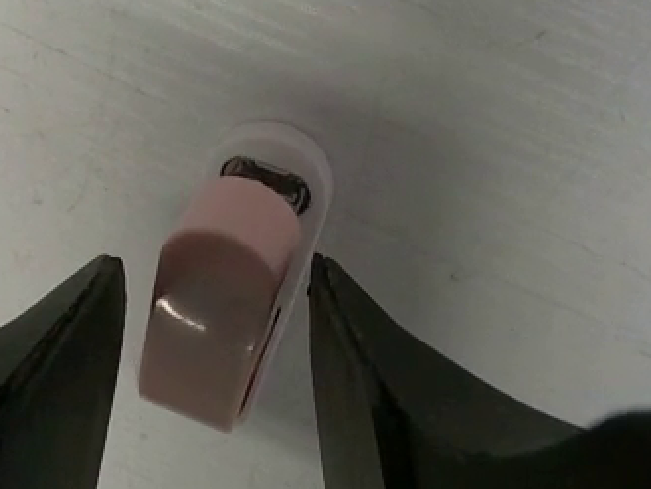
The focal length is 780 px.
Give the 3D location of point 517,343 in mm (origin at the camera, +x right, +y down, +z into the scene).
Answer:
(41, 21, 176)

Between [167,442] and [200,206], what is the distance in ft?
0.331

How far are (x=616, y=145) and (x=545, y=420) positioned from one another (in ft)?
0.280

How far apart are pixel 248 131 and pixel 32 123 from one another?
5.2 cm

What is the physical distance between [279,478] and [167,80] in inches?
4.38

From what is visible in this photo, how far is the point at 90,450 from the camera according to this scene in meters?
0.116

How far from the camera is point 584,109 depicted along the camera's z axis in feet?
0.484

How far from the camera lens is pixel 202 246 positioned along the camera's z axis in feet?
0.427

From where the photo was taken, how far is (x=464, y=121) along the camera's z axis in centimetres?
15.3

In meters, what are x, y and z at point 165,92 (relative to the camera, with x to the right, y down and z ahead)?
(-0.034, -0.032, 0.160)

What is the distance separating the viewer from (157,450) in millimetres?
215

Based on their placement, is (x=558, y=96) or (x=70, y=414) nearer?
(x=70, y=414)

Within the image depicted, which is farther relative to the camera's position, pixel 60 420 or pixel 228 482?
pixel 228 482

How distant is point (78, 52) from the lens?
0.159 m

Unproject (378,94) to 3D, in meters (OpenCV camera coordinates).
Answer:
(0.010, -0.030, 0.153)

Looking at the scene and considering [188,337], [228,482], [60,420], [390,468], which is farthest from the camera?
[228,482]

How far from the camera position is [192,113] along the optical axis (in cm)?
16.2

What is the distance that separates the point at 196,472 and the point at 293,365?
0.050 m

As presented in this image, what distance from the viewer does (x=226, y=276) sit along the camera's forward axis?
5.20 inches

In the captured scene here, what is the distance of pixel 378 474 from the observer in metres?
0.072

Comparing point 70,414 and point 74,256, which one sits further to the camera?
point 74,256

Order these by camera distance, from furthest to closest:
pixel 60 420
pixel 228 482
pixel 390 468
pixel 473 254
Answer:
pixel 228 482
pixel 473 254
pixel 60 420
pixel 390 468

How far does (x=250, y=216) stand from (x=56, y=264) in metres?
0.079
